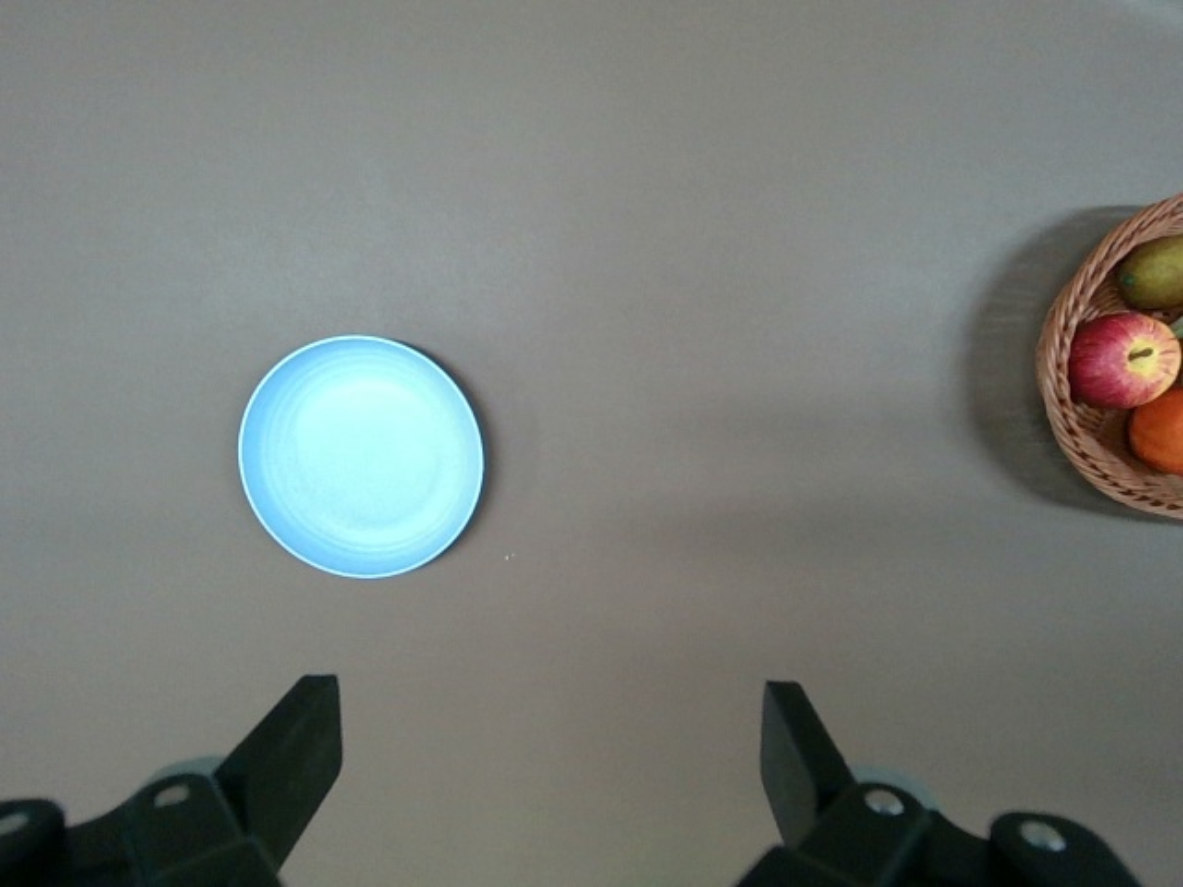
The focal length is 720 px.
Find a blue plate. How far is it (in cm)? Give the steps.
Position in the image: (359, 438)
Edges: (239, 457), (483, 457)
Size in pixels = 483 - 239 = 244 px
Physical size ≈ 20.0 cm
Distance = focal length * physical size / size in pixels = 720 * 20.0 / 244 = 59.0 cm
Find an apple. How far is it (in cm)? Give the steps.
Position in the image: (1122, 359)
Edges: (1125, 313), (1125, 407)
Size in pixels = 407 - 313 = 94 px
Physical size ≈ 6.9 cm
Distance = focal length * physical size / size in pixels = 720 * 6.9 / 94 = 52.9 cm
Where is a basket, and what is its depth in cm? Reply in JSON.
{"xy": [1091, 435], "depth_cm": 58.2}
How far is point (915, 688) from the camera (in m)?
0.635
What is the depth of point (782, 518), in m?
0.613
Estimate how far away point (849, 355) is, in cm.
59.2
